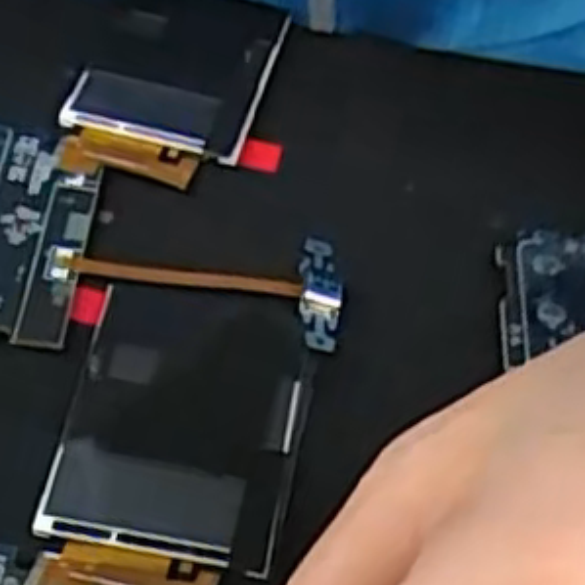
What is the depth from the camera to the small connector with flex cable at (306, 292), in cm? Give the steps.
Edge pixels: (54, 249), (338, 330)
True span across the line of sight ≈ 6.3 cm
Apparent span = sqrt((338 - 54)^2 + (330 - 249)^2) = 295 px
Focal length ≈ 1140 px
Distance from the camera = focal length * true span / apparent span = 1140 * 6.3 / 295 = 24.3 cm
